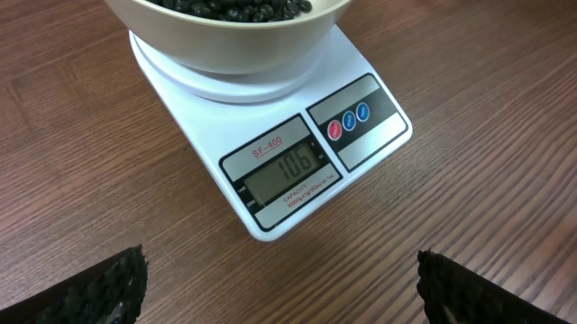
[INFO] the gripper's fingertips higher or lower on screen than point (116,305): higher
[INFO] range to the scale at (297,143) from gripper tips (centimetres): 12
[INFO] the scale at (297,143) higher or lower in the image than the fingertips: higher
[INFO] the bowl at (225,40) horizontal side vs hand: left
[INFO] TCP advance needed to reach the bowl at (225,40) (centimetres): 7
